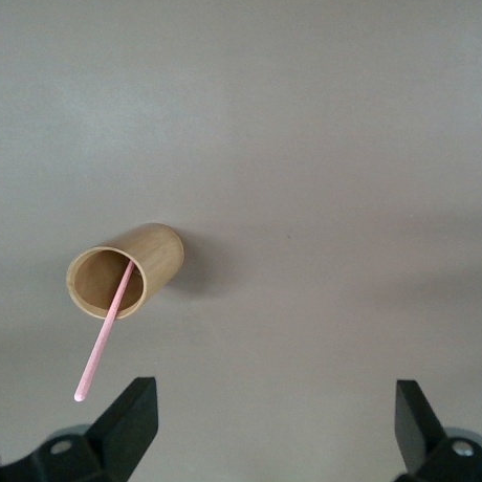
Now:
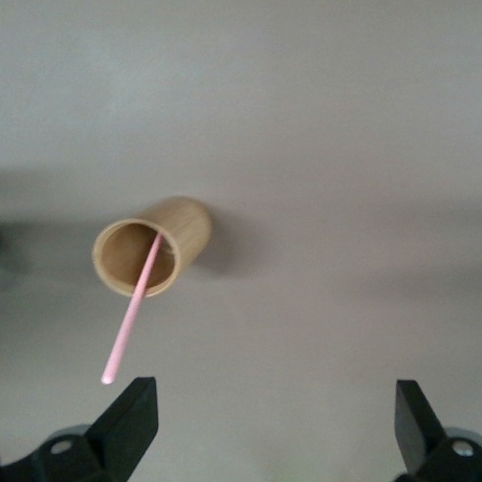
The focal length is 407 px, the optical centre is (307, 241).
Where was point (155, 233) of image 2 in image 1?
[127, 258]
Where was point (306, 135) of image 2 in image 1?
[266, 157]
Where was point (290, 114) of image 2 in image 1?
[249, 138]
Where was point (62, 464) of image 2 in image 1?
on the gripper
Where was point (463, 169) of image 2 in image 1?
[418, 177]
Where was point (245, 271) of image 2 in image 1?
[219, 290]
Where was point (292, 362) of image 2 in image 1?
[272, 375]
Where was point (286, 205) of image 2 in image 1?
[253, 224]
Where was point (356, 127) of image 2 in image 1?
[312, 145]
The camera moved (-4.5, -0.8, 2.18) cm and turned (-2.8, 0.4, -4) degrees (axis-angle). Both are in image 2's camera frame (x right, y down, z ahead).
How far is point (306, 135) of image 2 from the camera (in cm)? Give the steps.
In image 1: (266, 157)
Lens distortion: small
Corrected for the turn = (266, 157) rotated by (2.8, -0.4, 4) degrees = (269, 133)
Parallax in x = 269 - 306 = -37 px
Pixels from centre = 269 - 307 = -38 px
Depth = (focal length * move right - pixels from centre * move ahead) / parallax = (407 * (-4.5) - (-38) * 2.18) / (-37) = (-1831.5 - (-82.84)) / (-37) = -1748.66 / (-37) = 47.3 cm
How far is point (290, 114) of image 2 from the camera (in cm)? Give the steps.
In image 1: (249, 138)
Lens distortion: small
Corrected for the turn = (249, 138) rotated by (2.8, -0.4, 4) degrees = (253, 112)
Parallax in x = 253 - 290 = -37 px
Pixels from centre = 253 - 307 = -54 px
Depth = (focal length * move right - pixels from centre * move ahead) / parallax = (407 * (-4.5) - (-54) * 2.18) / (-37) = (-1831.5 - (-117.72)) / (-37) = -1713.78 / (-37) = 46.3 cm
